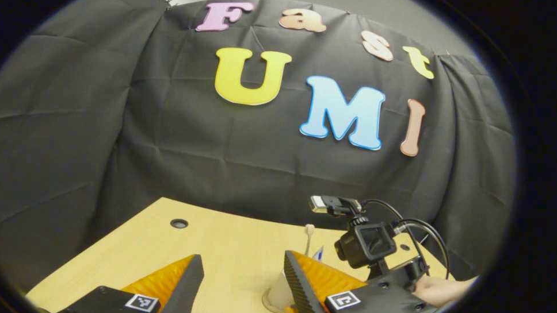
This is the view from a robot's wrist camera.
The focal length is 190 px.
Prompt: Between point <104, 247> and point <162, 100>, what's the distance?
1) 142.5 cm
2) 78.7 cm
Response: 2)

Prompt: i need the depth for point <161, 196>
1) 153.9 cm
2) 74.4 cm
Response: 2)

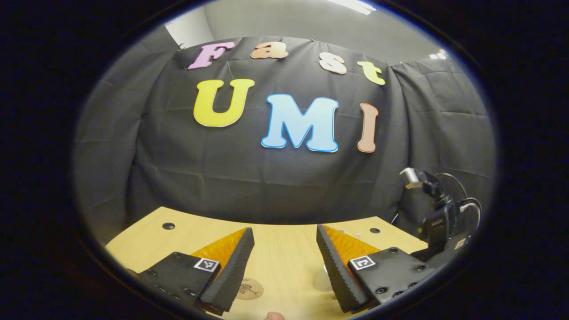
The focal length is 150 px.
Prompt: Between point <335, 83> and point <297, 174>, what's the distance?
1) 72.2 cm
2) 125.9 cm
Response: 1)

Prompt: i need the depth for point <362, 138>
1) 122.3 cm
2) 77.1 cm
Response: 2)

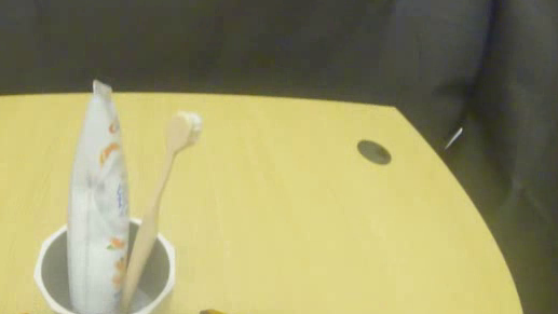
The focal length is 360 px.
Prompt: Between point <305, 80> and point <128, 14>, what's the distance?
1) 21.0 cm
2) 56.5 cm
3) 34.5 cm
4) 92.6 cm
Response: 3)

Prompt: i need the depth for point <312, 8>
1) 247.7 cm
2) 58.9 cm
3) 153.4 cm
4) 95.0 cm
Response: 2)

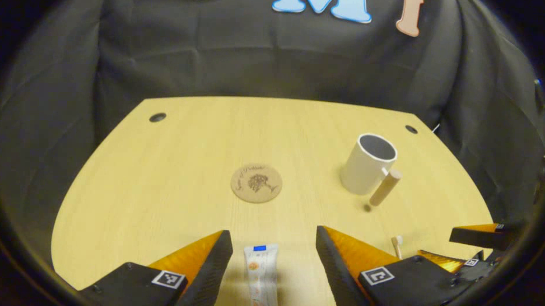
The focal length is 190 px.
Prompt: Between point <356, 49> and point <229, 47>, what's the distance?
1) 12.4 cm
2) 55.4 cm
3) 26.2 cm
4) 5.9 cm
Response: 2)

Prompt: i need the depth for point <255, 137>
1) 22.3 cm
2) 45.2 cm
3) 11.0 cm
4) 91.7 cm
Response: 2)

